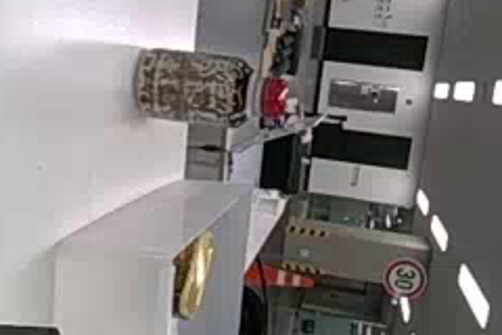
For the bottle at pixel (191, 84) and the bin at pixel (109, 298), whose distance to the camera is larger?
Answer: The bottle
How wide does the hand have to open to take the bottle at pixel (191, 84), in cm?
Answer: 6.0 centimetres
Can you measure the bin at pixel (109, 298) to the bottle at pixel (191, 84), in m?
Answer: 0.185 metres
